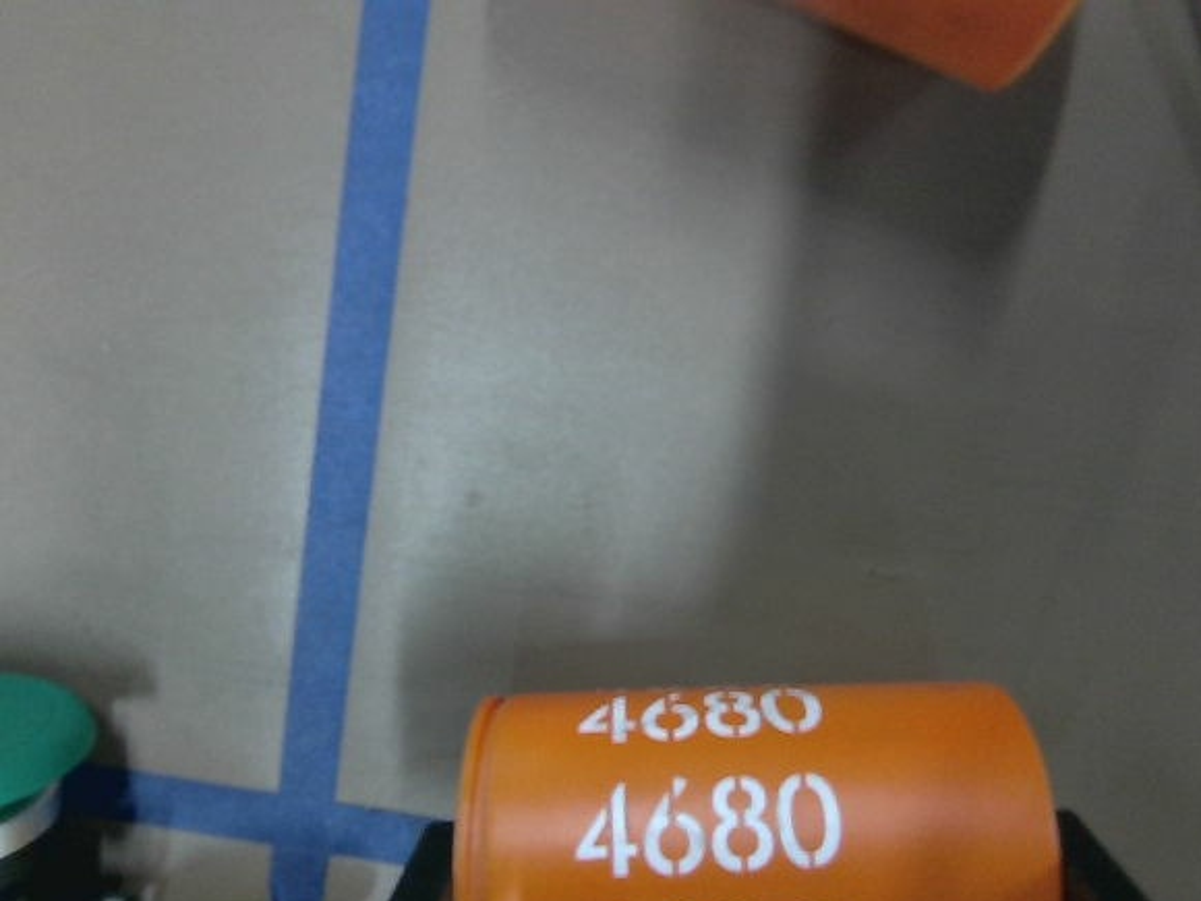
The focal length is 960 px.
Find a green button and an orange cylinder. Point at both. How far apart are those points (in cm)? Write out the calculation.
Green button: pixel (48, 730), depth ≈ 14.8 cm
Orange cylinder: pixel (771, 839), depth ≈ 12.5 cm
Gap across the image ≈ 10.9 cm
Depth gap = 14.8 − 12.5 = 2.3 cm
Total distance = √(gap across the image² + depth gap²) = √(10.9² + 2.3²) = 11.1 cm
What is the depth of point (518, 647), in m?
0.165
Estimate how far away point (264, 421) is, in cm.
15.7
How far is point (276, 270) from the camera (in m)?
0.153
